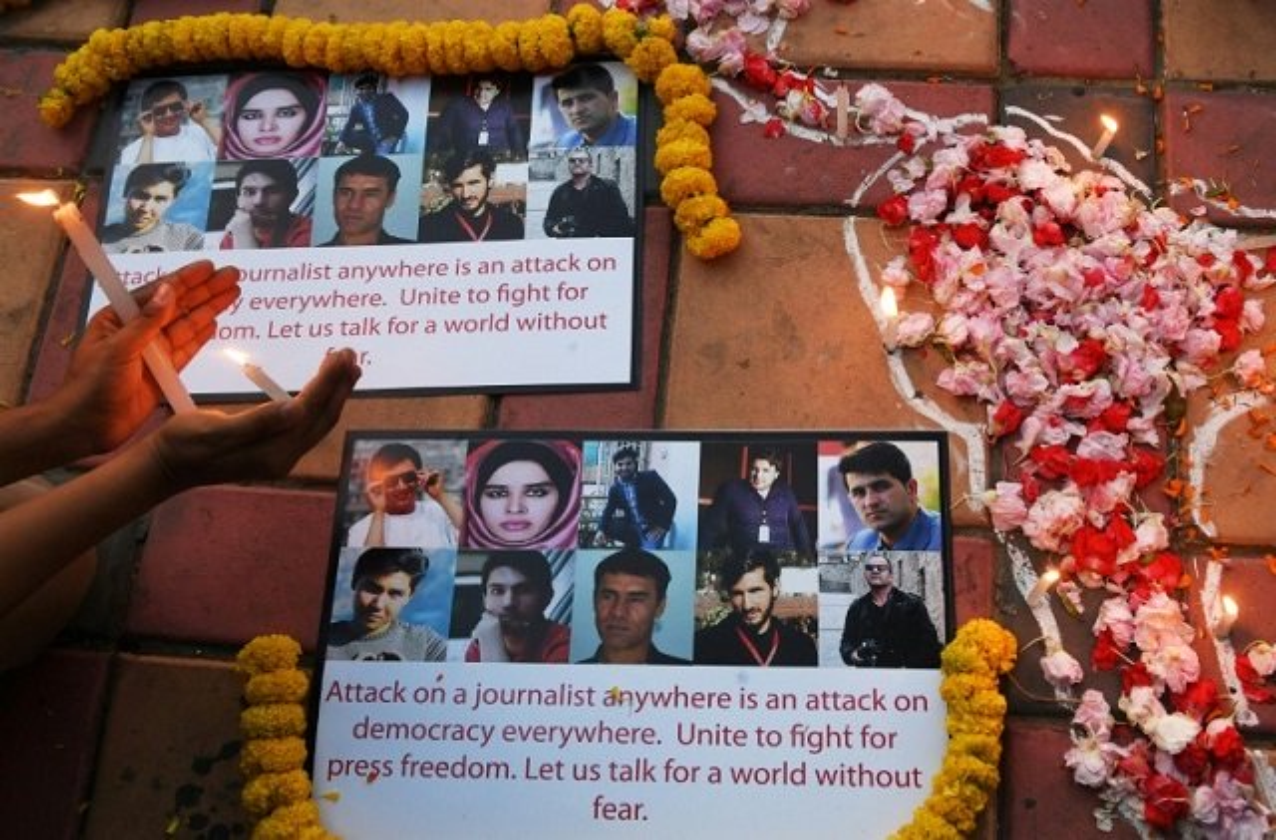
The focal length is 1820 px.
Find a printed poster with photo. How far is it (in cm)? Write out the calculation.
Position in the image: (395, 222)
Edges: (108, 190), (638, 246)
Span in pixels = sqrt((638 - 108)**2 + (246 - 190)**2) = 533 px
True span ~ 51.0 cm
Distance = focal length * true span / span in pixels = 1820 * 51.0 / 533 = 174.1 cm
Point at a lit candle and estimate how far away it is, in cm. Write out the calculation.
Position in the image: (114, 294)
Edges: (46, 190), (190, 410)
Span in pixels = sqrt((190 - 46)**2 + (410 - 190)**2) = 263 px
True span ~ 19.8 cm
Distance = focal length * true span / span in pixels = 1820 * 19.8 / 263 = 137.0 cm
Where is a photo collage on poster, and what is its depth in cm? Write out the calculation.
Position in the image: (640, 551)
Edges: (335, 551), (946, 551)
Span in pixels = 946 - 335 = 611 px
True span ~ 53.4 cm
Distance = focal length * true span / span in pixels = 1820 * 53.4 / 611 = 159.1 cm
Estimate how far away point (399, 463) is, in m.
1.643
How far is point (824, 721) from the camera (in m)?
1.519
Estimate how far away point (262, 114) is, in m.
1.796
